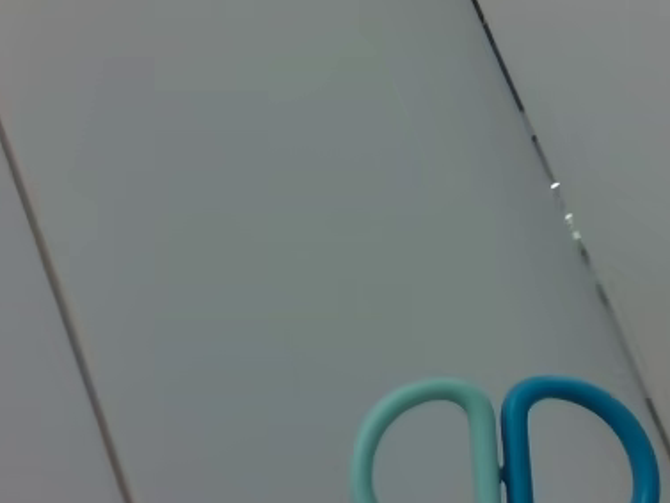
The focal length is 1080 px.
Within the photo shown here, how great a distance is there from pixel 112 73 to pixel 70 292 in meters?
0.125

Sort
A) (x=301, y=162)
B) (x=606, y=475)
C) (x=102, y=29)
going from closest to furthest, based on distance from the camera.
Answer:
(x=102, y=29) → (x=301, y=162) → (x=606, y=475)

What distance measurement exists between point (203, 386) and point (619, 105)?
1.197 feet

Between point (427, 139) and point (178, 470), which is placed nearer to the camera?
point (178, 470)

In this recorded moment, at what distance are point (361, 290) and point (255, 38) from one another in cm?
15.7

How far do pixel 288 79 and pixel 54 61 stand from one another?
15.2cm

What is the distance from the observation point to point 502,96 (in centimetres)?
75.8

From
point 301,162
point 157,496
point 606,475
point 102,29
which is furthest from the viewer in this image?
point 606,475

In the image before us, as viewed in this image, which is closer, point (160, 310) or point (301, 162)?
point (160, 310)

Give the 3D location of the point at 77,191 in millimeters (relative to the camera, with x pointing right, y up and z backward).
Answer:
(-121, 28, -501)

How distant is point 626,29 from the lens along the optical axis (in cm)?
71.6

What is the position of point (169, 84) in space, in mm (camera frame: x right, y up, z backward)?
(-86, 88, -563)

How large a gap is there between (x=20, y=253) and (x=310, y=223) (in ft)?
0.583

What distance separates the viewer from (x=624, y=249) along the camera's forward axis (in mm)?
738

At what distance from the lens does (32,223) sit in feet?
1.575

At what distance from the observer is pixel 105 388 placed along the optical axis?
473mm

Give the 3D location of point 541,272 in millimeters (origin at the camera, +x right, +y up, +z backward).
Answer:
(133, -14, -716)

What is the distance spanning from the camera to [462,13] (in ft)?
2.505

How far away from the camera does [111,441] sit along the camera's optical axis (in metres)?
0.466

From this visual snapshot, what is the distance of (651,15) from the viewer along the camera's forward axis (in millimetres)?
705

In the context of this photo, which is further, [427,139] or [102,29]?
[427,139]

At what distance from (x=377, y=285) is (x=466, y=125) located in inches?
6.38

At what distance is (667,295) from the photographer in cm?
72.4
